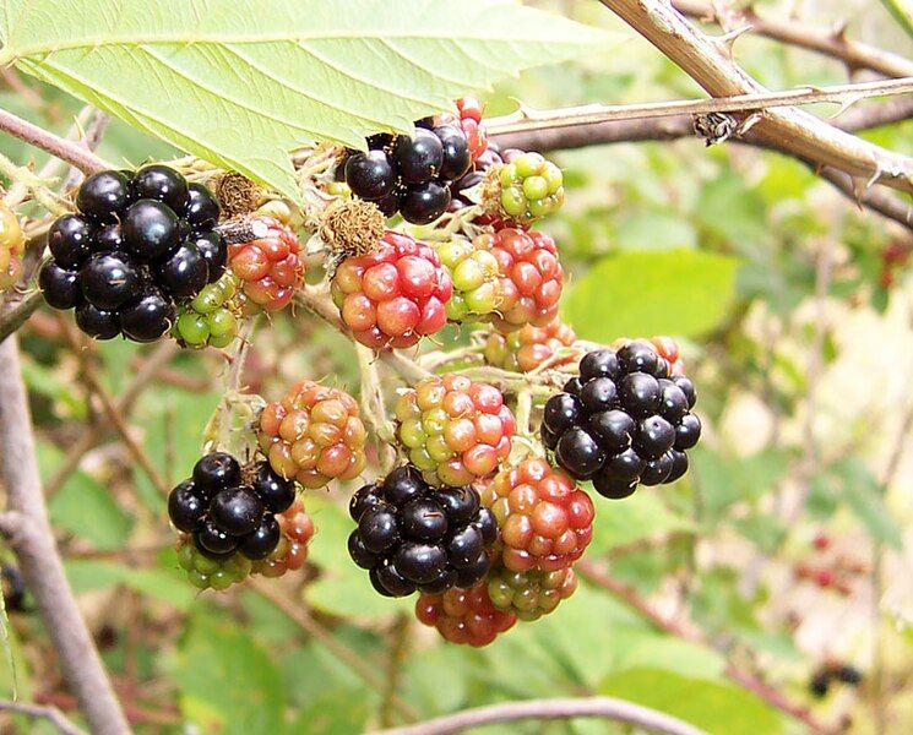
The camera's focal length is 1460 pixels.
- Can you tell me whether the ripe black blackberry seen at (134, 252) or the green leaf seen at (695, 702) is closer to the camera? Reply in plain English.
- The closer one is the ripe black blackberry.
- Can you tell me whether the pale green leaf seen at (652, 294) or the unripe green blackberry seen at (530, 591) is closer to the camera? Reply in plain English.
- The closer one is the unripe green blackberry.
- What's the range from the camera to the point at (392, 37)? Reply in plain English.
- The depth is 6.3 in.
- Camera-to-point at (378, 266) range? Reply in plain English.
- Approximately 7.0 in.
